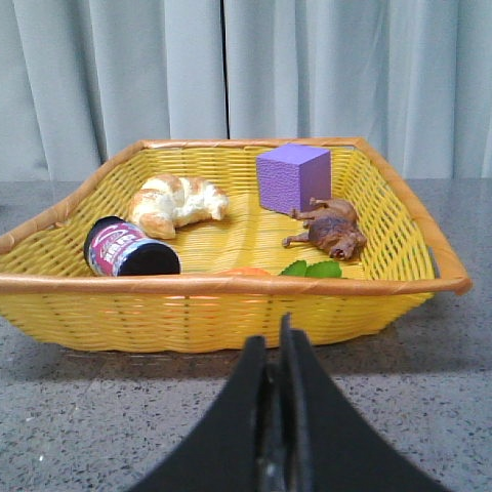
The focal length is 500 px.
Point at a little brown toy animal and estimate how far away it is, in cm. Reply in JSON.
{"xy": [332, 230], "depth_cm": 43.9}
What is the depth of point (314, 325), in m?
0.292
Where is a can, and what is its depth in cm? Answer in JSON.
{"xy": [128, 251], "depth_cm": 34.6}
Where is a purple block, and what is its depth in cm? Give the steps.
Location: (293, 176)
Endpoints: (257, 179), (330, 179)
Apparent span = 330 - 257 = 73 px
Physical span ≈ 8.0 cm
Depth = focal length * physical span / apparent span = 500 * 8.0 / 73 = 54.8 cm
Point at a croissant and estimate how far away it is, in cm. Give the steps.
Location: (176, 202)
Endpoints: (164, 174), (183, 225)
Apparent span = sqrt((183 - 164)^2 + (225 - 174)^2) = 54 px
Physical span ≈ 5.6 cm
Depth = focal length * physical span / apparent span = 500 * 5.6 / 54 = 51.9 cm
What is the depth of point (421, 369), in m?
0.299
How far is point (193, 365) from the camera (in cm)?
30.9
